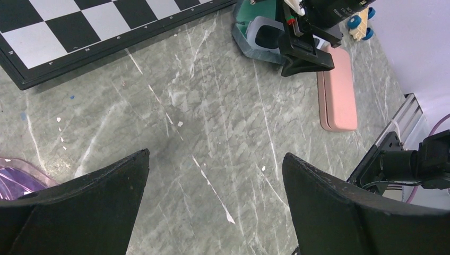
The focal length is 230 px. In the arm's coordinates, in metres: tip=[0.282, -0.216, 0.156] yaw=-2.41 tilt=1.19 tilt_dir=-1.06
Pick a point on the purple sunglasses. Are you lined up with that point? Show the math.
Purple sunglasses: at (16, 178)
Spot straight below the gripper: (160, 168)
Gap right in the image: about -0.130 m
Gap up in the image: about -0.015 m
Image right, in the arm's axes = (cos(yaw), sin(yaw)) = (cos(-2.41), sin(-2.41)) = (-0.744, -0.668)
Image up, in the arm's axes = (-sin(yaw), cos(yaw)) = (0.668, -0.744)
Move = gap right * image right + gap up * image up = -0.130 * (-0.744, -0.668) + (-0.015) * (0.668, -0.744) = (0.087, 0.098) m
Goal = tip + move = (0.282, -0.216) + (0.087, 0.098) = (0.369, -0.118) m
Distance to move = sqrt(0.087^2 + 0.098^2) = 0.131 m
Lined up (within 0.02 m)? 0.131 >= 0.02, so no
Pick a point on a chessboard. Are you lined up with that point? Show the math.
Chessboard: at (79, 32)
Spot straight below the gripper: (160, 168)
Gap right in the image: about -0.101 m
Gap up in the image: about 0.133 m
Image right, in the arm's axes = (cos(yaw), sin(yaw)) = (cos(-2.41), sin(-2.41)) = (-0.744, -0.668)
Image up, in the arm's axes = (-sin(yaw), cos(yaw)) = (0.668, -0.744)
Move = gap right * image right + gap up * image up = -0.101 * (-0.744, -0.668) + 0.133 * (0.668, -0.744) = (0.164, -0.031) m
Goal = tip + move = (0.282, -0.216) + (0.164, -0.031) = (0.446, -0.247) m
Distance to move = sqrt(0.164^2 + (-0.031)^2) = 0.167 m
Lined up (within 0.02 m)? 0.167 >= 0.02, so no
